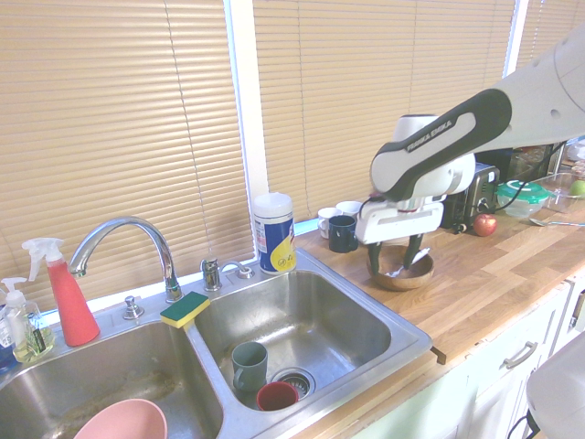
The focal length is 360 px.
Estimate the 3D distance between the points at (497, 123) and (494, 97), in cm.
3.1
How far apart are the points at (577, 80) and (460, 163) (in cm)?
22.9
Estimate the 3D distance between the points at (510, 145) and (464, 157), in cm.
14.9
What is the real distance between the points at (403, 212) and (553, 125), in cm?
34.9
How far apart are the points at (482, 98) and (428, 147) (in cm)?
9.4
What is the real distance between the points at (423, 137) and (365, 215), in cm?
24.3
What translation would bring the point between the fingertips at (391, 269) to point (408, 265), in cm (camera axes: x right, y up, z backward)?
4.0, 0.8, -0.5
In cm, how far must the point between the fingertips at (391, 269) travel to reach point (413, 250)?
6.7
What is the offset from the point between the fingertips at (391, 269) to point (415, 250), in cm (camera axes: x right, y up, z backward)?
5.0, 4.6, 1.5
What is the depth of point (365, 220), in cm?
72.5
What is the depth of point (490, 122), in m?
0.426
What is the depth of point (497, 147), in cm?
45.3
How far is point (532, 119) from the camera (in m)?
0.407
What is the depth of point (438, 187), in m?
0.594
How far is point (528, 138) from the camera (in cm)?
42.6
